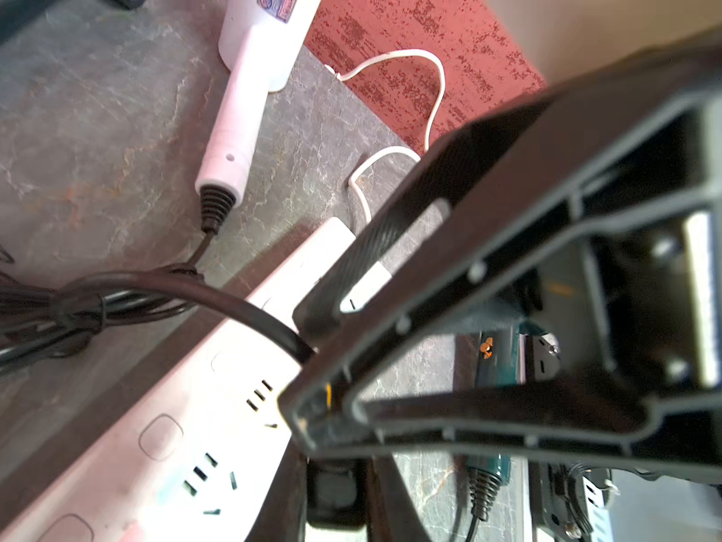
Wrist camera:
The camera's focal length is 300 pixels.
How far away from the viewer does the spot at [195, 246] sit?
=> Around 8.1 in
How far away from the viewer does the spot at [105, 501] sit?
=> Around 4.5 in
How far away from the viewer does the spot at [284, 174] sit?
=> Around 11.3 in
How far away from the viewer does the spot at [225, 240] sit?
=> Around 8.7 in
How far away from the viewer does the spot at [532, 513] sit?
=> Around 11.4 in
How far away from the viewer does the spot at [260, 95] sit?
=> Around 9.9 in
